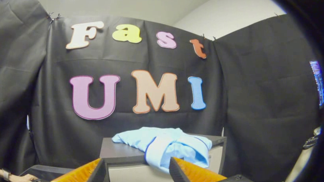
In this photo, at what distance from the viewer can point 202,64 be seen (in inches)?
47.14

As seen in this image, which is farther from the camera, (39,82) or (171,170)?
(39,82)

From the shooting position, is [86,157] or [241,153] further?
[241,153]

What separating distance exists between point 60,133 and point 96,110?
0.929 ft

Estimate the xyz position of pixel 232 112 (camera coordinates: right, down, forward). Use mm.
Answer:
(704, 215, 1118)

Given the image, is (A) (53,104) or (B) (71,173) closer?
(B) (71,173)

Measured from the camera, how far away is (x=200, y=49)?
1.274 meters

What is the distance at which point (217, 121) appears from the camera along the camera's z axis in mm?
1069

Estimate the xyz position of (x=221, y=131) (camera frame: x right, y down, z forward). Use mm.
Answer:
(592, 413, 1087)

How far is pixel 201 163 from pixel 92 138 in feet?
2.012

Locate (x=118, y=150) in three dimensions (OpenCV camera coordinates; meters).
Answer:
(-0.100, 0.162, 0.262)

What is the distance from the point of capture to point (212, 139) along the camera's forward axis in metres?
0.350

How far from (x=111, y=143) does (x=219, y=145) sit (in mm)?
340

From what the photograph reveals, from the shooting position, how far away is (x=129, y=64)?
2.737 feet

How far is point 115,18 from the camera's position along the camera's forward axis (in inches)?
36.89

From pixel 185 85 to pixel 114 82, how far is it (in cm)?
53.5

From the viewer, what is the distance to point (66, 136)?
1.790 ft

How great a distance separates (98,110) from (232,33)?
5.148 ft

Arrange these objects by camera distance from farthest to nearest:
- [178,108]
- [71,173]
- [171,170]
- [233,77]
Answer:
1. [233,77]
2. [178,108]
3. [171,170]
4. [71,173]

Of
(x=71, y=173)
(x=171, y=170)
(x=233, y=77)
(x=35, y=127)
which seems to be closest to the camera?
(x=71, y=173)

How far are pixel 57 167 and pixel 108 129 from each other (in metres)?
0.408

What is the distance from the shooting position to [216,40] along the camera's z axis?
1.385m

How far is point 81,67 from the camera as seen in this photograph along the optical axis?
68.7 cm
